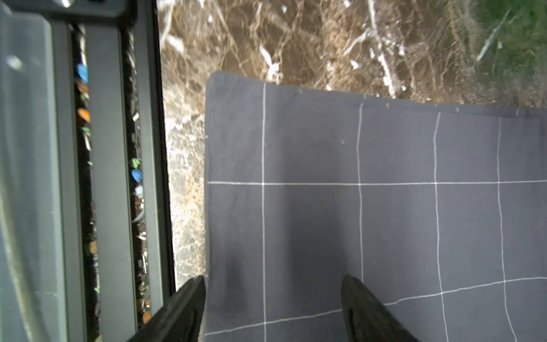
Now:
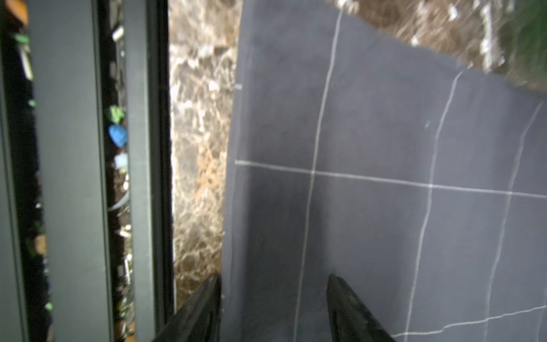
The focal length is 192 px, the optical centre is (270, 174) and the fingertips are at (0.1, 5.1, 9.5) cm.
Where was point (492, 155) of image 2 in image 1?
[406, 154]
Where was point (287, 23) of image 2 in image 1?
[231, 97]
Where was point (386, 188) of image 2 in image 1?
[323, 188]
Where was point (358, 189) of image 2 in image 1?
[301, 191]
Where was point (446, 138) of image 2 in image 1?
[364, 147]
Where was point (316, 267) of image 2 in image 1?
[274, 251]
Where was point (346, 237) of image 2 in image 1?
[295, 228]
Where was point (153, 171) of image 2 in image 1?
[158, 194]
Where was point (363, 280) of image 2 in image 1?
[315, 259]
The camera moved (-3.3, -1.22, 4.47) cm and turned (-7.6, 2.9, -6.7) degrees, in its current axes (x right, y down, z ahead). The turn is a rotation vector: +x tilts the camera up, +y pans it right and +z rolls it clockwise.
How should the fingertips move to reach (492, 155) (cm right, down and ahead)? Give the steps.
Same point in image 1: (406, 154)
Lens distortion: small
Corrected for the turn = (406, 154) rotated by (7.6, -2.9, 6.7) degrees = (397, 144)
Shift in x = 397 - 492 = -95 px
Pixels from centre = 397 - 270 = 127 px
Depth = (focal length * move right - pixels from centre * move ahead) / shift = (192 * (-3.3) - 127 * 4.47) / (-95) = (-633.6 - 567.69) / (-95) = -1201.29 / (-95) = 12.6 cm
Right of the camera = (x - centre x) * depth / focal length = (492 - 270) * 12.6 / 192 = 14.6 cm
Down from the camera = (y - centre y) * depth / focal length = (155 - 174) * 12.6 / 192 = -1.2 cm
From the fingertips = (right, down, depth) - fingertips = (14.6, -1.2, 12.6) - (0.1, 5.1, 9.5) = (14.5, -6.3, 3.1) cm
Would the fingertips close on that exact spot? no
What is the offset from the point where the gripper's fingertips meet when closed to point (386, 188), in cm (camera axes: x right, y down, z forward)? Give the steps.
Same point in image 1: (323, 188)
Lens distortion: small
Corrected for the turn = (323, 188) rotated by (7.6, -2.9, 6.7) degrees = (312, 168)
Shift in x = 312 - 386 = -74 px
Pixels from centre = 312 - 270 = 42 px
Depth = (focal length * move right - pixels from centre * move ahead) / shift = (192 * (-3.3) - 42 * 4.47) / (-74) = (-633.6 - 187.74) / (-74) = -821.34 / (-74) = 11.1 cm
Right of the camera = (x - centre x) * depth / focal length = (386 - 270) * 11.1 / 192 = 6.7 cm
Down from the camera = (y - centre y) * depth / focal length = (188 - 174) * 11.1 / 192 = 0.8 cm
From the fingertips = (right, down, depth) - fingertips = (6.7, 0.8, 11.1) - (0.1, 5.1, 9.5) = (6.6, -4.3, 1.6) cm
Would the fingertips close on that exact spot? no
